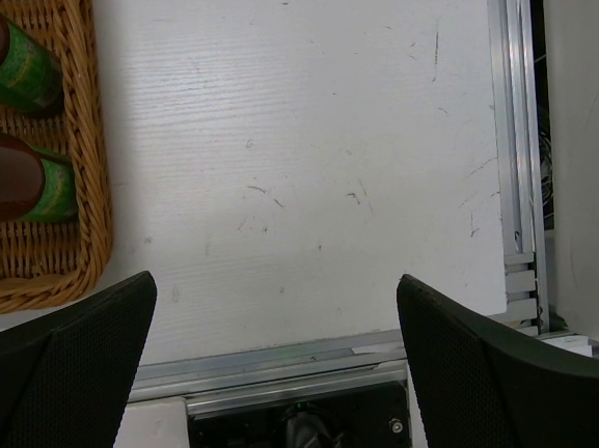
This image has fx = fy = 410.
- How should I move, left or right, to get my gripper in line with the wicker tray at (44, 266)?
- left
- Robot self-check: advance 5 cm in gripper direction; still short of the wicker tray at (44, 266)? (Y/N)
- Y
